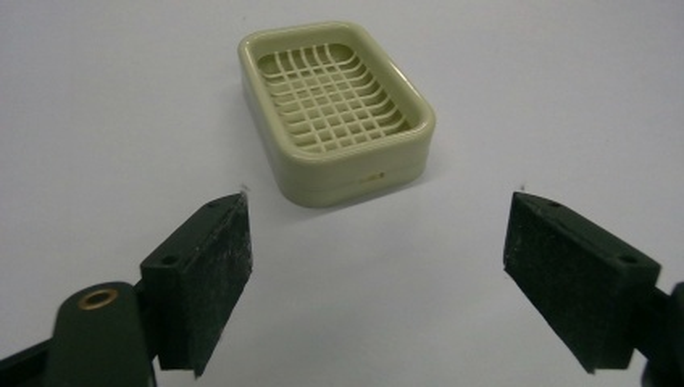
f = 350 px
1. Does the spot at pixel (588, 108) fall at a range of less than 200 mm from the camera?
no
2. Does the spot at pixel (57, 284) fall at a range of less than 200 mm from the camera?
yes
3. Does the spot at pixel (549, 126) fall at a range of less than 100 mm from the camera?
no
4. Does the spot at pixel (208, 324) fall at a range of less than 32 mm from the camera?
no
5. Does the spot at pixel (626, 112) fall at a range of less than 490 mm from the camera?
yes
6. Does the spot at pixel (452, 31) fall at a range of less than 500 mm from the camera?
yes
